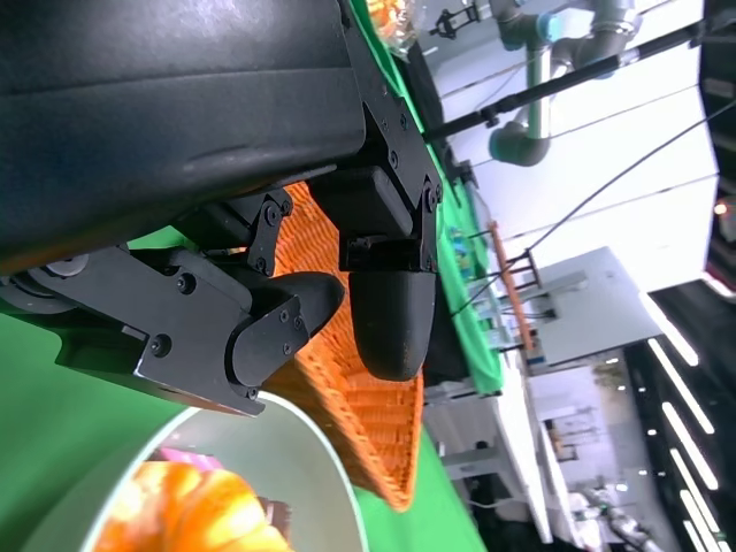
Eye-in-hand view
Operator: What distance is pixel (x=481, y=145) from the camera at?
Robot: approximately 189.6cm
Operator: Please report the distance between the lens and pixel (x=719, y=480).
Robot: approximately 462.2cm
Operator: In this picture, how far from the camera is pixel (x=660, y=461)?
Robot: approximately 497.4cm
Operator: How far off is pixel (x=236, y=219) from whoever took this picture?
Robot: approximately 13.2cm
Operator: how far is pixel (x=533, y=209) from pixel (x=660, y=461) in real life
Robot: approximately 450.8cm
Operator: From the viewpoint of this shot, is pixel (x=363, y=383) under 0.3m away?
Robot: no
